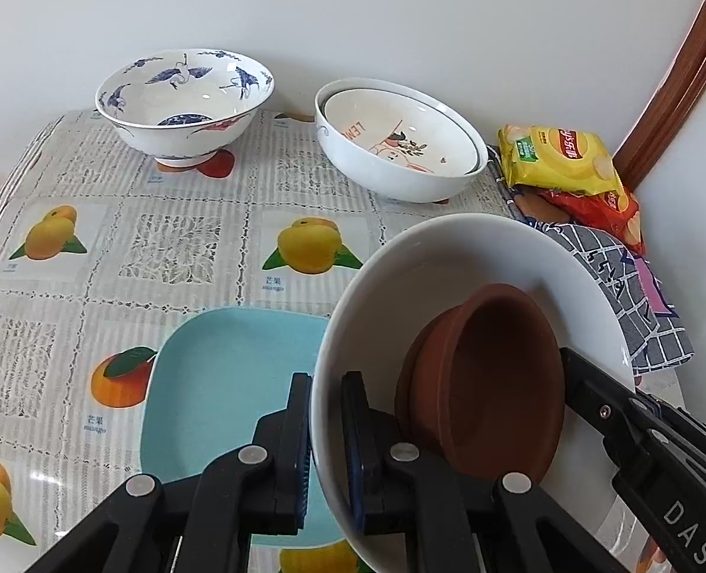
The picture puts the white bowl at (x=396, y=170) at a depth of 307 mm.
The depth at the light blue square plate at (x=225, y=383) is 221 mm.
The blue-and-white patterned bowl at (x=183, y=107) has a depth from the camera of 351 mm.
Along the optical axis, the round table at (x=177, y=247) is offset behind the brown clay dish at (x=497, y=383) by 155 mm.
